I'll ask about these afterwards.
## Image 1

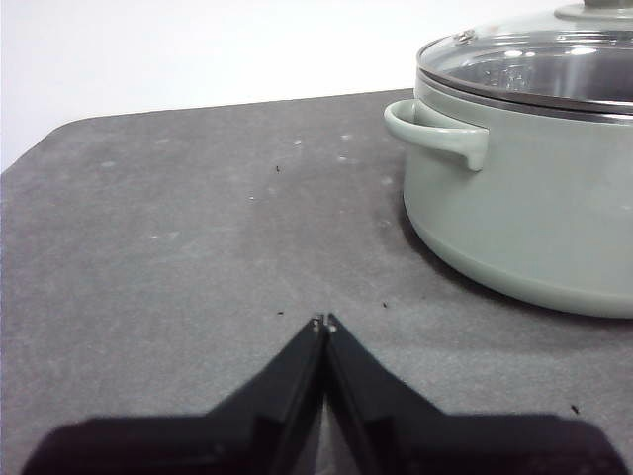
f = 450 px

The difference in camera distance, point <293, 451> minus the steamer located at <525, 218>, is -0.169 metres.
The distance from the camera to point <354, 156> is 0.529 metres.
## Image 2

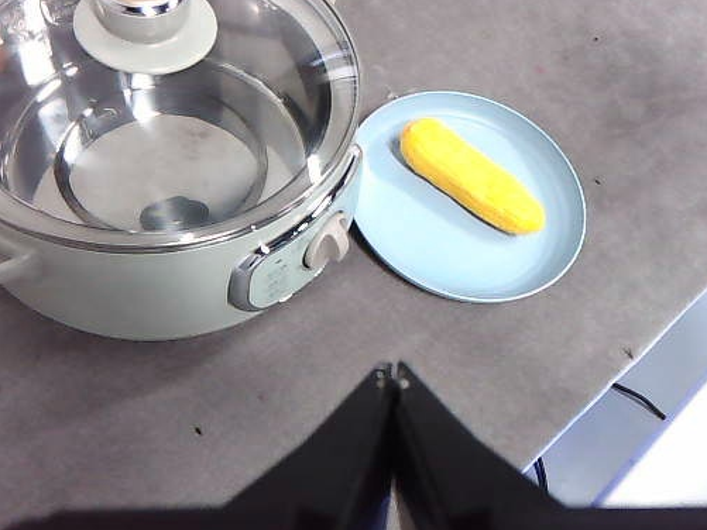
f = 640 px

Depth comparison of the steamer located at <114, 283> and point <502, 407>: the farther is point <502, 407>.
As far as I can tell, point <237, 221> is 0.331 metres from the camera.
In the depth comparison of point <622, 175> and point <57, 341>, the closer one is point <57, 341>.
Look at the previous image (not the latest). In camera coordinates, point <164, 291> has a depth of 0.340 metres.
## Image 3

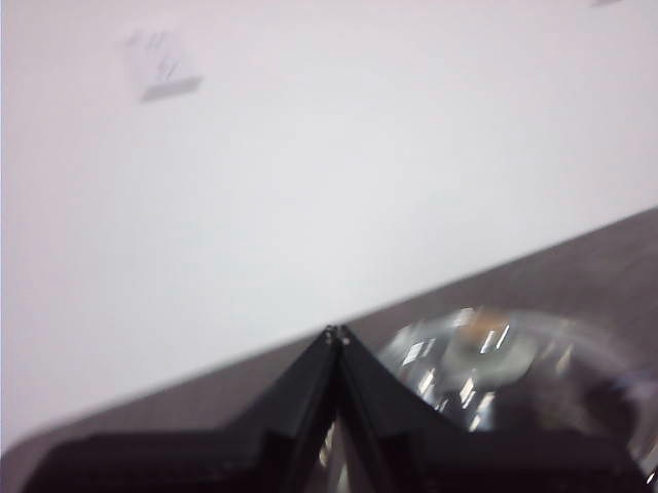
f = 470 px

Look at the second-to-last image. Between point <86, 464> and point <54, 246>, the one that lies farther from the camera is point <86, 464>.
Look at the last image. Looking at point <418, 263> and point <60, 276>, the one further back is point <418, 263>.
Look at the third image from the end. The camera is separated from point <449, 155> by 0.271 metres.
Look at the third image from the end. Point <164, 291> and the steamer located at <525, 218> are 0.254 metres apart.
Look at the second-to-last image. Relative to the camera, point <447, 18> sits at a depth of 0.624 metres.
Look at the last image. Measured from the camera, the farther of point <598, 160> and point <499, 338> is point <598, 160>.
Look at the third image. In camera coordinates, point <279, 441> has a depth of 0.065 metres.
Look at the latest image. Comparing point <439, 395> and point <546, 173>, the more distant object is point <546, 173>.
